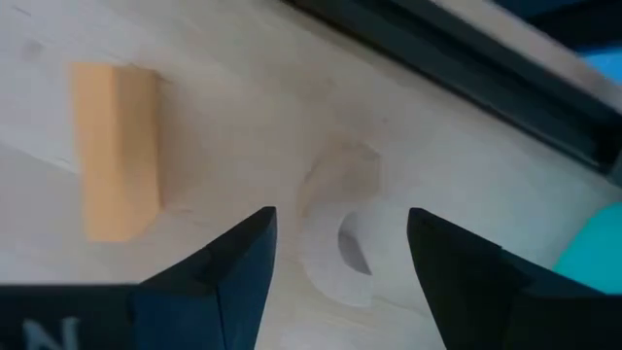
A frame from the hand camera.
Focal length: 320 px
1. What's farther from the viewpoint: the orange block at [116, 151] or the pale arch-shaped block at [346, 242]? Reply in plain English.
The pale arch-shaped block lies farther out.
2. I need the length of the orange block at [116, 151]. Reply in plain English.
Looks like 0.059 m.
